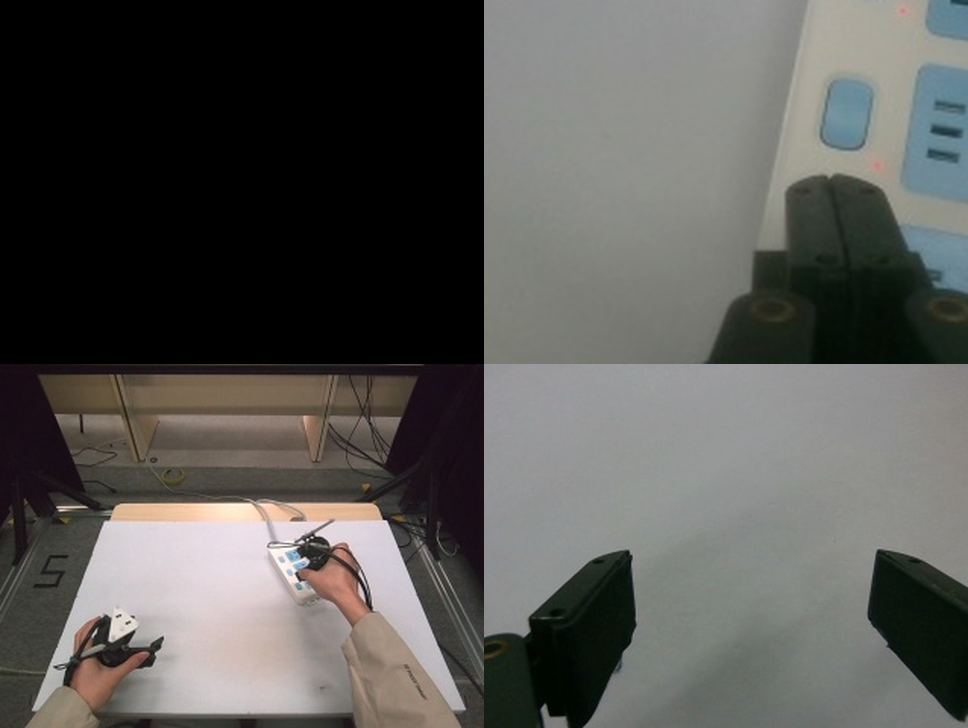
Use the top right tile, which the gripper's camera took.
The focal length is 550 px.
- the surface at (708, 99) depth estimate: 0.17 m.
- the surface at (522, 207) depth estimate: 0.18 m.
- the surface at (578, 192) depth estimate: 0.17 m.
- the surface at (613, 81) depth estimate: 0.18 m.
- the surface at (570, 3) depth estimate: 0.19 m.
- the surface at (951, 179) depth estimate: 0.13 m.
